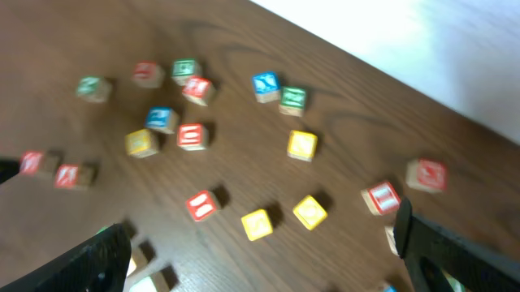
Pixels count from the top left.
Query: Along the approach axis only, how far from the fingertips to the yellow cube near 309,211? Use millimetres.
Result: 185 millimetres
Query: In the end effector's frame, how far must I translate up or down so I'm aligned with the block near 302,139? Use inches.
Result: 2.5 inches down
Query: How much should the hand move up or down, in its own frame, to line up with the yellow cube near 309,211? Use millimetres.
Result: 134 millimetres down
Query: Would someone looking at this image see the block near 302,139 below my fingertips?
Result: No
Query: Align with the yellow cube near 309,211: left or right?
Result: Right
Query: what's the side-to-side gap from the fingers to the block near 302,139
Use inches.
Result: 2.2 inches to the right
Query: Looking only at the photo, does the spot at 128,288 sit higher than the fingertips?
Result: No
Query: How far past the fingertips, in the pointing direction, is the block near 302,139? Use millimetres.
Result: 243 millimetres
